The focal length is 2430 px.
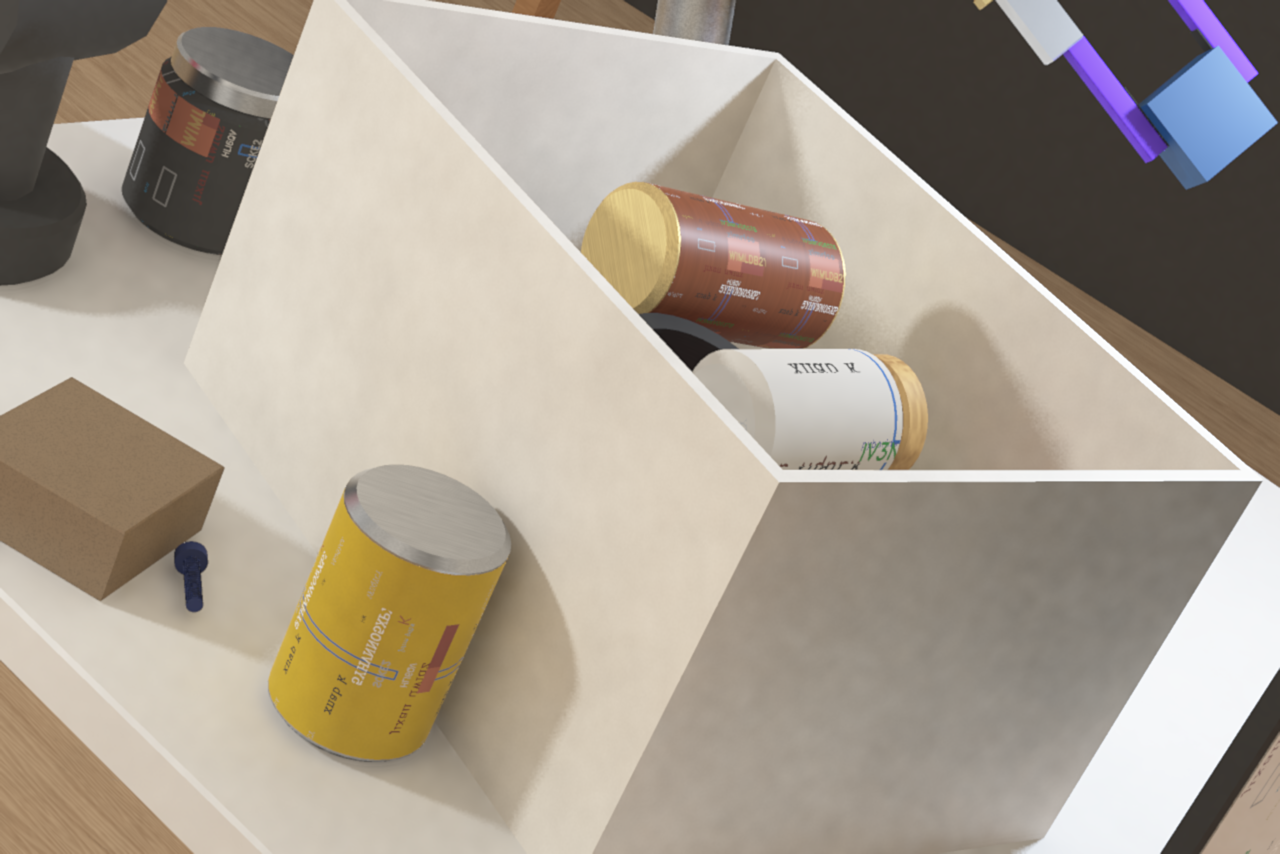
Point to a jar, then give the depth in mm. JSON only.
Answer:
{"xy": [822, 406], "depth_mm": 1016}

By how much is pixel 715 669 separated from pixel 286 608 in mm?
243

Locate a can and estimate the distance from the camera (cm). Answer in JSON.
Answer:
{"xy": [387, 612], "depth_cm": 99.4}

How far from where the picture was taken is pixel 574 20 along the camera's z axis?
4.373m

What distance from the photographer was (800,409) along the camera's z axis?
3.305ft

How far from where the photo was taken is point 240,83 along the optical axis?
52.17 inches

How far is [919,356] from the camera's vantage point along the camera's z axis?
1257mm

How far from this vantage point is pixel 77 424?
1.099m

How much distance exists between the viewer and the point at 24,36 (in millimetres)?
1170

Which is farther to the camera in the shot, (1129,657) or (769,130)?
(769,130)

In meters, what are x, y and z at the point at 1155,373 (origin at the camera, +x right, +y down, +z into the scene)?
(0.855, -0.089, 4.022)

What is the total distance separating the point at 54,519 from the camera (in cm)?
105.2

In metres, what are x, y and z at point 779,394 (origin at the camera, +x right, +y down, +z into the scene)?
(0.058, -0.013, 1.002)

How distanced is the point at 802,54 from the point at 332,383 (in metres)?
3.353

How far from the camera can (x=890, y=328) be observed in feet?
4.178

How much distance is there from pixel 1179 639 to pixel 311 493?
0.563 metres

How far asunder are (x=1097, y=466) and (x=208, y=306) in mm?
454

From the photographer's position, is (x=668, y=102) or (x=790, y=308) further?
(x=668, y=102)

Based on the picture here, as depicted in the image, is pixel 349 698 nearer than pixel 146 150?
Yes
